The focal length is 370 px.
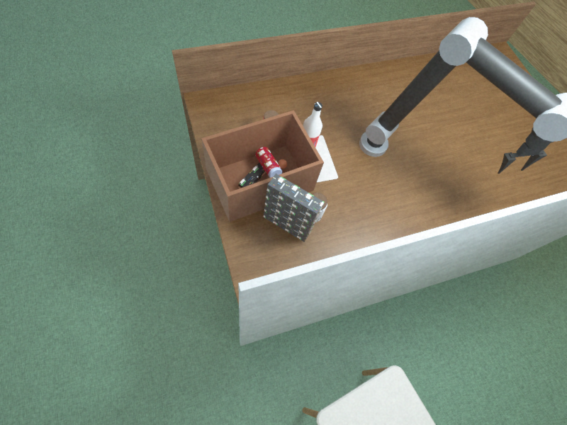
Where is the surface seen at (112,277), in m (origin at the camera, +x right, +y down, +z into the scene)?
(-0.976, 0.370, 2.125)

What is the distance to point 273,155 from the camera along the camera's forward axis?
1.630 metres

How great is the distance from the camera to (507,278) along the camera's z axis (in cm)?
237.9

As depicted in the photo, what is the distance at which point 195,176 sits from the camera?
2.456 meters

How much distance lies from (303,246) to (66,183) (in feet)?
5.607

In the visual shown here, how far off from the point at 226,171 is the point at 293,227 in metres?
0.391

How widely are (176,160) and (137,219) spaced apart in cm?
47.5

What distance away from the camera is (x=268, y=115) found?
155.2 centimetres

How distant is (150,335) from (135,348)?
0.096 m

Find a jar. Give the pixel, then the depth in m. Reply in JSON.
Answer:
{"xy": [268, 162], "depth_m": 1.494}

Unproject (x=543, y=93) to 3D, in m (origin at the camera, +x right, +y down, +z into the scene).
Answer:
(0.748, -0.341, 1.071)

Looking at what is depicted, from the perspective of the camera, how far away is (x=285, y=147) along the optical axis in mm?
1654

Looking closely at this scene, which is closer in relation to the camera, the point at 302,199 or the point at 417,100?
the point at 302,199

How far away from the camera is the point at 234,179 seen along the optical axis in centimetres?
156.0

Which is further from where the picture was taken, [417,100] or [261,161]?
[261,161]

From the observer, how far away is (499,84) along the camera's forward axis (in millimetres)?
1111

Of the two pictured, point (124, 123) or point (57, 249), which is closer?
point (57, 249)

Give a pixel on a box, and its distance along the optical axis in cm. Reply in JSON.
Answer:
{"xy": [291, 207], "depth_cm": 130.0}

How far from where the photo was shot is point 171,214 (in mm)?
2325
